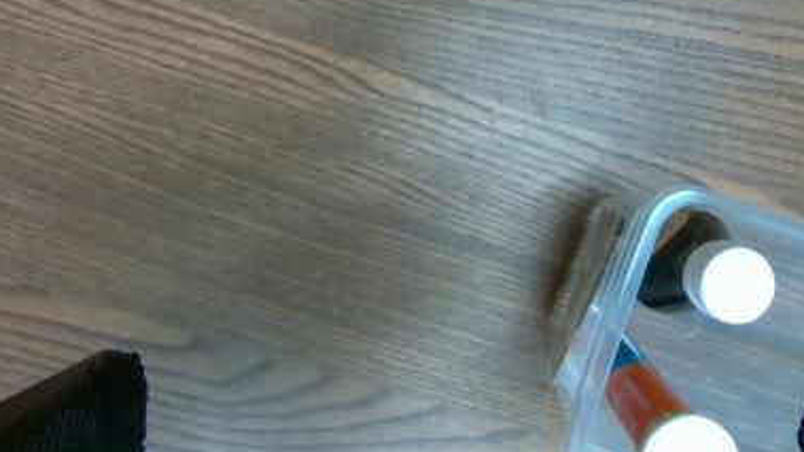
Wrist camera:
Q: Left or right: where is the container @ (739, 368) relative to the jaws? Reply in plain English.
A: Right.
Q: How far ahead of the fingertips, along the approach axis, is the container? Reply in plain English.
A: Looks like 22 cm.
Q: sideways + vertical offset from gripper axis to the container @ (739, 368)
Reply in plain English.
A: It's 15 cm to the right and 21 cm down.
